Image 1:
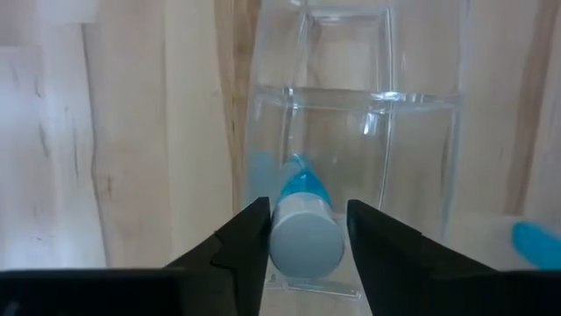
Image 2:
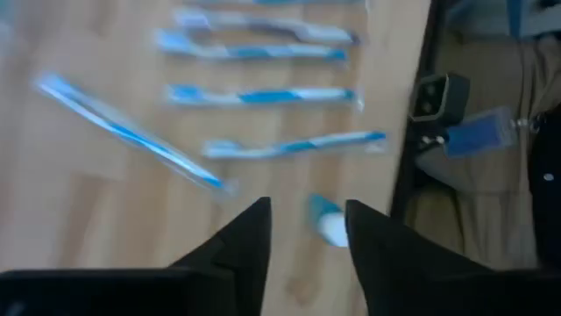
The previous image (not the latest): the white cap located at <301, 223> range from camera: 81 mm
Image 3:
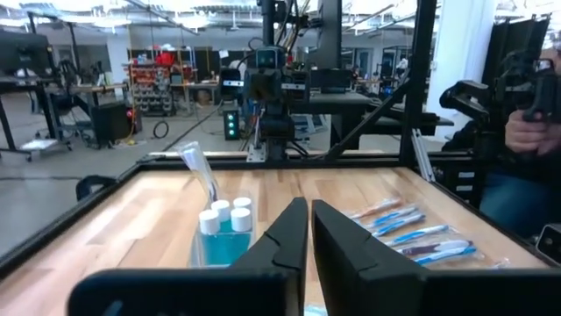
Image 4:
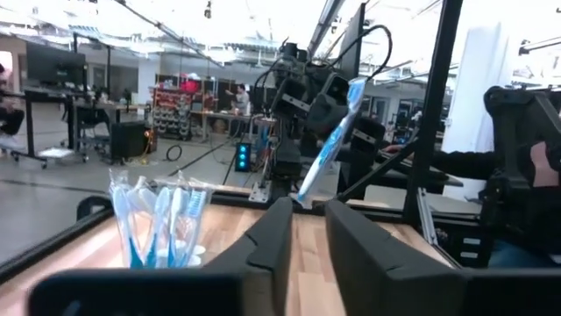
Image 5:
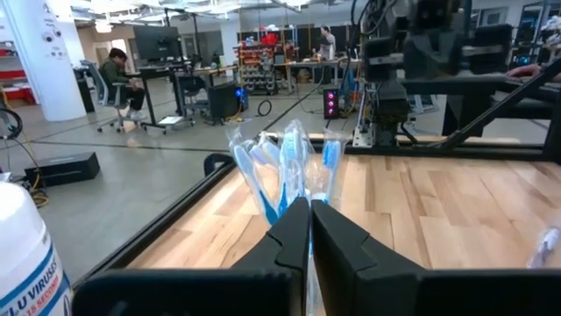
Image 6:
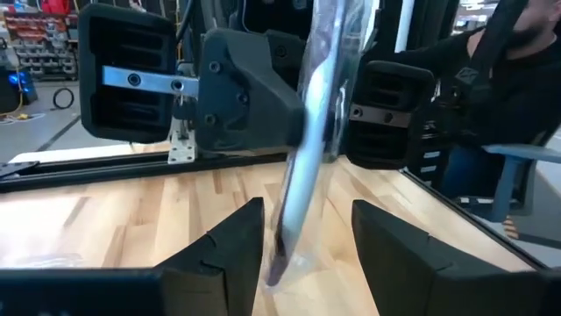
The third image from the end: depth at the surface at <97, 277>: 35 mm
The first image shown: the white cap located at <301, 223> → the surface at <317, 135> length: 101 mm
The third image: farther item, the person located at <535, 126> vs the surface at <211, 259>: The person located at <535, 126>
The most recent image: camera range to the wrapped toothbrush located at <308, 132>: 102 mm
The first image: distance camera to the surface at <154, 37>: 179 mm
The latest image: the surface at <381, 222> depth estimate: 84 mm
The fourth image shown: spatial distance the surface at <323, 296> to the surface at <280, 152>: 381 mm
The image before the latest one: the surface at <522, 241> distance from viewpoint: 393 mm
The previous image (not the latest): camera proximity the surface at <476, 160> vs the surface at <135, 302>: The surface at <135, 302>
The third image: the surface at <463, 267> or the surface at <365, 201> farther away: The surface at <365, 201>
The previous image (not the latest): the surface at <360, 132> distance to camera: 751 mm
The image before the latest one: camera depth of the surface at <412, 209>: 484 mm
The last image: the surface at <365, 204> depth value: 100 mm
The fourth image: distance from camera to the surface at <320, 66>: 522 mm
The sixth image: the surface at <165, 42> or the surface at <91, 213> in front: The surface at <165, 42>
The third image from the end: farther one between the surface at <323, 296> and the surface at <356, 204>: The surface at <356, 204>
